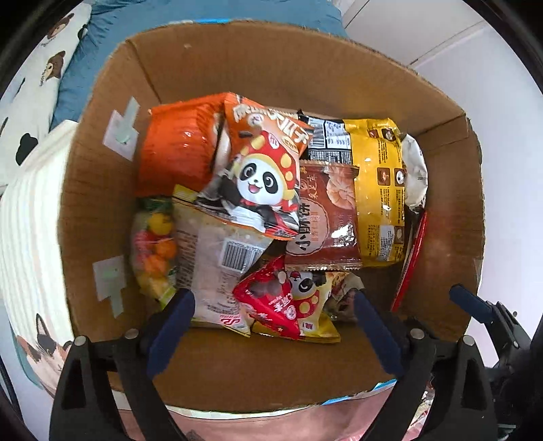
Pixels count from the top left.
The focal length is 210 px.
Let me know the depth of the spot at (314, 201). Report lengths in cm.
16.7 centimeters
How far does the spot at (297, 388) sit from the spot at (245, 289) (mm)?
84 millimeters
